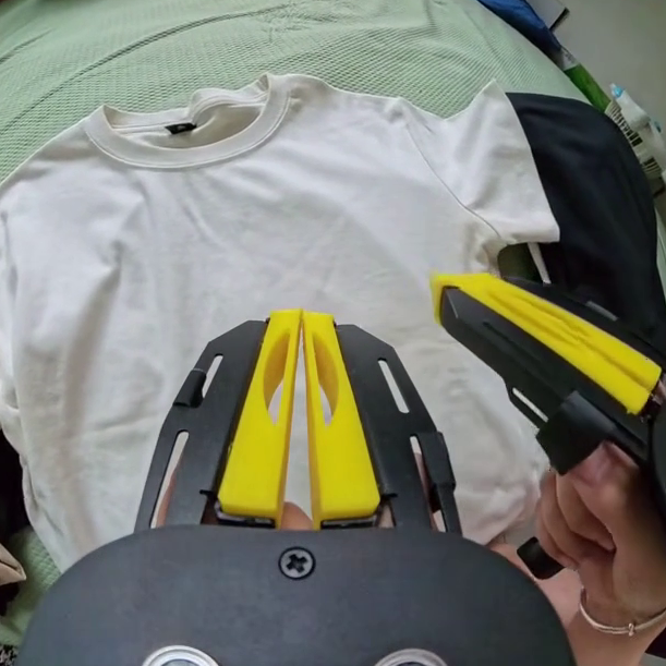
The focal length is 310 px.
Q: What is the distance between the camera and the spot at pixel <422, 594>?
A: The spot at pixel <422, 594> is at a depth of 0.043 m.
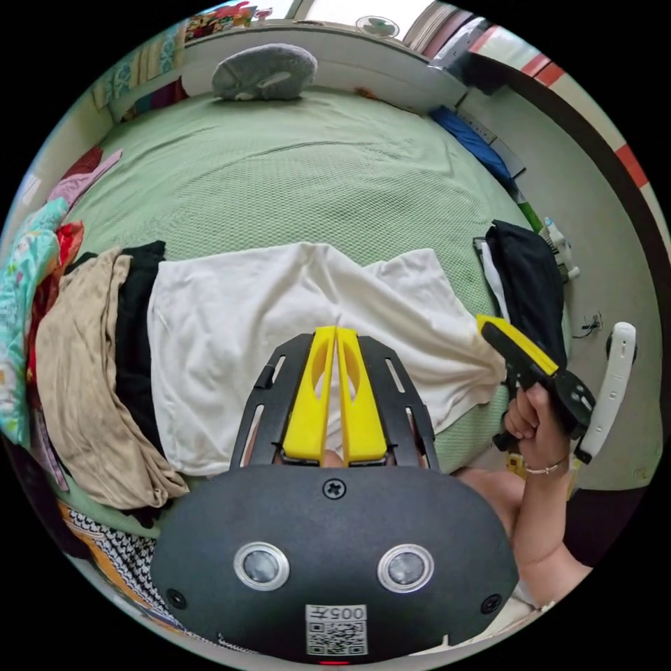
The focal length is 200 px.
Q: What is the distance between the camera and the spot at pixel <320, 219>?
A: The spot at pixel <320, 219> is at a depth of 0.329 m.
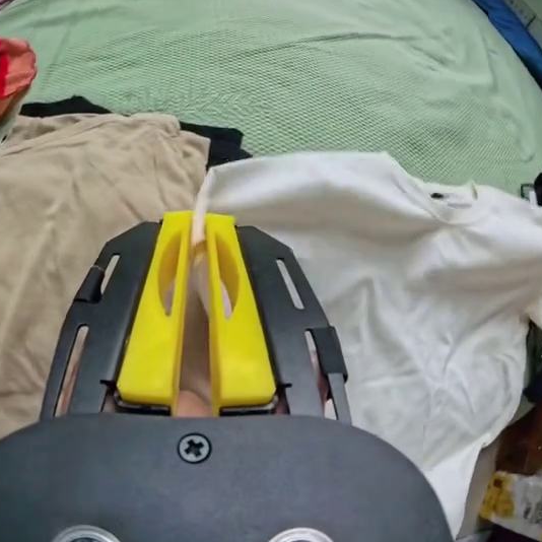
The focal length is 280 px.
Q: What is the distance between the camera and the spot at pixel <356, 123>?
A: The spot at pixel <356, 123> is at a depth of 0.448 m.
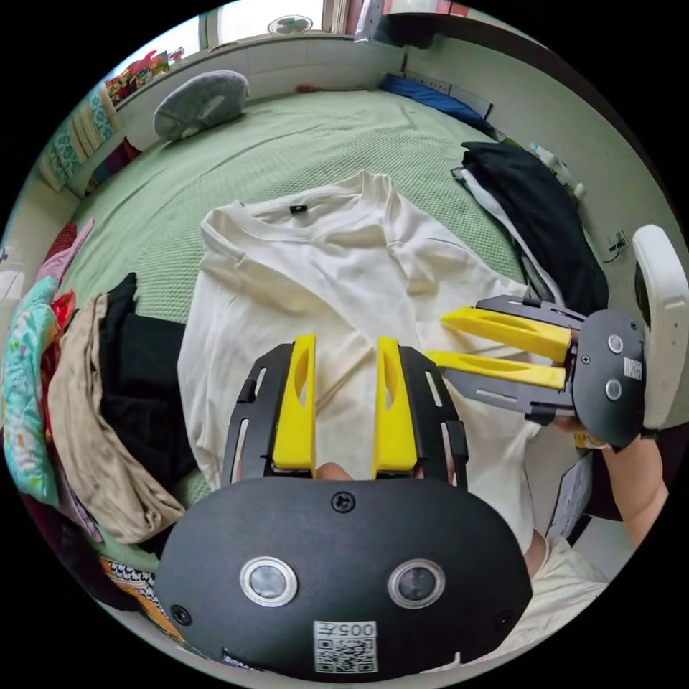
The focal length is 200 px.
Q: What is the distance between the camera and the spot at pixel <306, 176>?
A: The spot at pixel <306, 176> is at a depth of 0.302 m.
